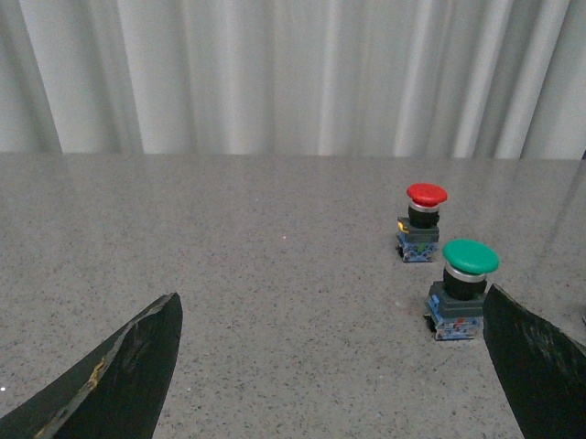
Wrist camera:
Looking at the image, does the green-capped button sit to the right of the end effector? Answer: Yes.
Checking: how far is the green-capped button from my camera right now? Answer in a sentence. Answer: The picture puts the green-capped button at a depth of 25.9 centimeters.
